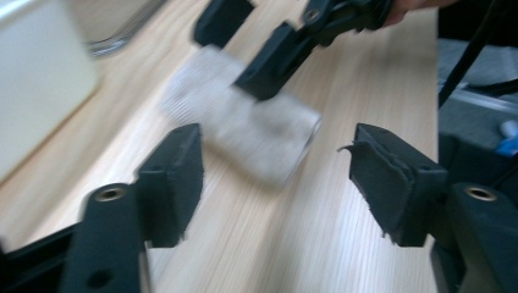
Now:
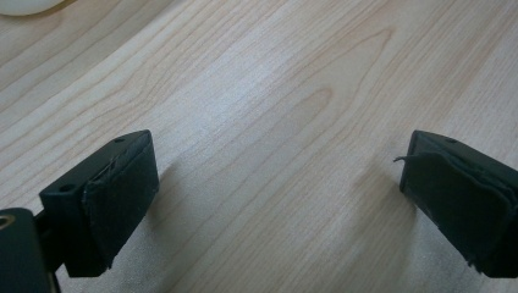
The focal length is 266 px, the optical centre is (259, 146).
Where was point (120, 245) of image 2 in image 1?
on the gripper
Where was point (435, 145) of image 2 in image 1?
on the gripper
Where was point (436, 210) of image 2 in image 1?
on the gripper
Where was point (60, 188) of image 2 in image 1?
on the gripper
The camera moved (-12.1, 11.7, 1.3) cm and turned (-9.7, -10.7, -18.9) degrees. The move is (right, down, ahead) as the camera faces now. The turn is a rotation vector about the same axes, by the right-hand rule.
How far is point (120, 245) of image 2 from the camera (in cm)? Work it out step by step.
In image 1: it moves with the camera, so can't triangulate
Depth by eye ≈ 6.6 cm
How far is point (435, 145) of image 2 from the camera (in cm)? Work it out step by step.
In image 1: it moves with the camera, so can't triangulate
Depth by eye ≈ 7.6 cm
